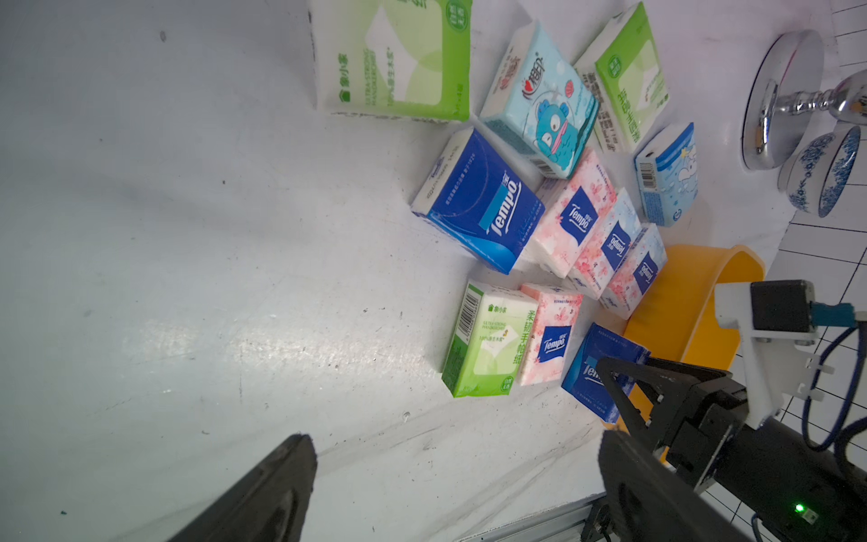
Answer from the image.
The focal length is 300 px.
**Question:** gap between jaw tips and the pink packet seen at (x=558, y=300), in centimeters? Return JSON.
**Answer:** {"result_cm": 16.4}

